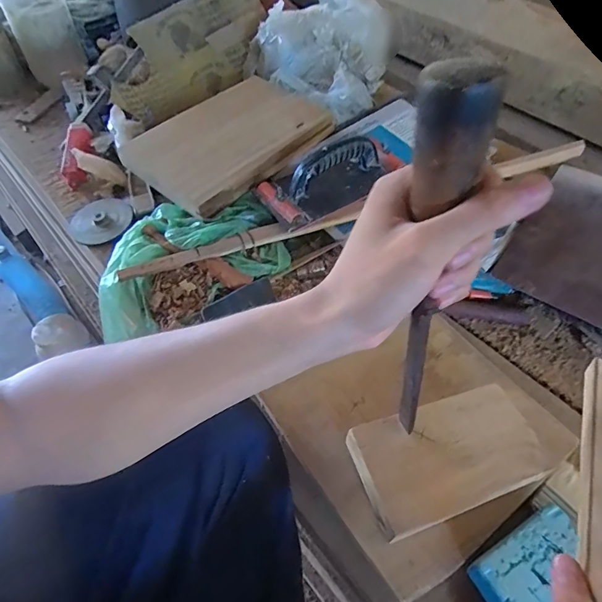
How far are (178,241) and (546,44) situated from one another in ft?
3.28

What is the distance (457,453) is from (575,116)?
2.723ft

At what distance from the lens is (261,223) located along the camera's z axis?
1.870 feet

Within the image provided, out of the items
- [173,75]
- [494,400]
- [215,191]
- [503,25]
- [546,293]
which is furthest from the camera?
[503,25]

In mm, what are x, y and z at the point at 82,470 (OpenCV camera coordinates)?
(-149, 115, 279)

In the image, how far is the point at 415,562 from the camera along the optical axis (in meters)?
0.34

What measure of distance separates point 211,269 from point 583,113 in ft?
2.75

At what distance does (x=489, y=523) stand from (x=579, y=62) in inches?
39.60

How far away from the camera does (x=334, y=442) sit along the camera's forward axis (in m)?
0.41

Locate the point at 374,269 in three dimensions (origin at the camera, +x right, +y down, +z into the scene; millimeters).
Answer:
(37, -16, 206)

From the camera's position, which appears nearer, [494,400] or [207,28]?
[494,400]

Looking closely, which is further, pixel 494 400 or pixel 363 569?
pixel 494 400

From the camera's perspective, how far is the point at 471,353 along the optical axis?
0.49 meters

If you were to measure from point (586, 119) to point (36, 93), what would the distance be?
1217 millimetres

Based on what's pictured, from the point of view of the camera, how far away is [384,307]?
0.688 ft

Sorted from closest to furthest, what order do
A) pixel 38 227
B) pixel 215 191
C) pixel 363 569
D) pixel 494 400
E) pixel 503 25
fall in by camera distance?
pixel 363 569, pixel 494 400, pixel 215 191, pixel 503 25, pixel 38 227

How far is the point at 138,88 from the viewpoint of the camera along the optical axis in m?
0.76

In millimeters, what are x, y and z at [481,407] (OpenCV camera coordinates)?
(178, 105, 403)

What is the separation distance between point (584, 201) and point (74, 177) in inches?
31.67

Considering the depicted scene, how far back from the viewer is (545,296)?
0.50 metres

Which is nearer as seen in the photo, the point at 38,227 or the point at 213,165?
the point at 213,165

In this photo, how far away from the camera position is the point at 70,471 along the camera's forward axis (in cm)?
27.8

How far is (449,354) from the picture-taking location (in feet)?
1.59
